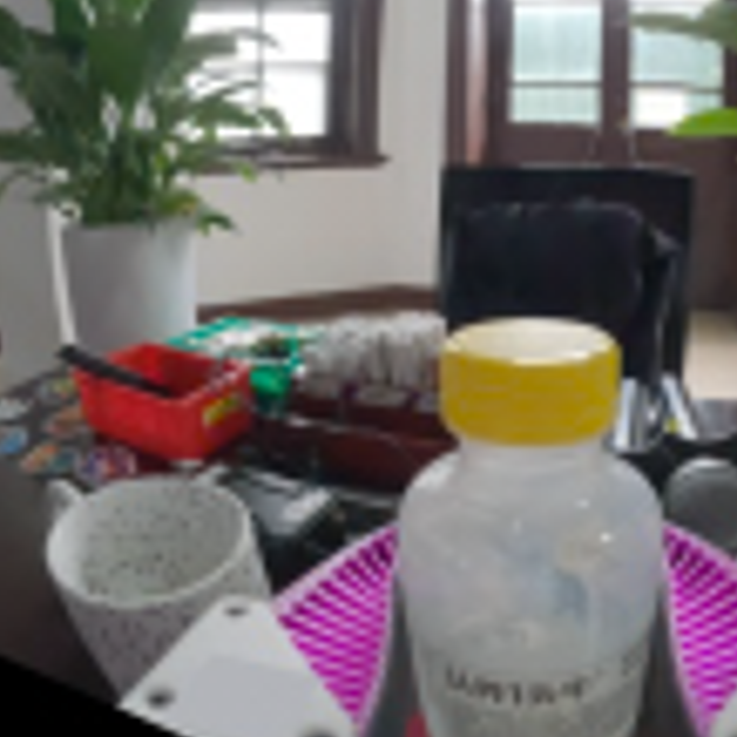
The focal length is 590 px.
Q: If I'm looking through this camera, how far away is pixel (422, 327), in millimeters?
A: Estimated at 451 mm.
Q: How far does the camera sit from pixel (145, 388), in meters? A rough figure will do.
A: It's 0.46 m away.
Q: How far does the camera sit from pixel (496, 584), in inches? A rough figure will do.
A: Depth: 4 in.
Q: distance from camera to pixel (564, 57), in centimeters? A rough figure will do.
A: The depth is 293 cm.
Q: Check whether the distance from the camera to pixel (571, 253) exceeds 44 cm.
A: yes
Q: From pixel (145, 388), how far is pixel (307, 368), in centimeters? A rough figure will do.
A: 14 cm or so.
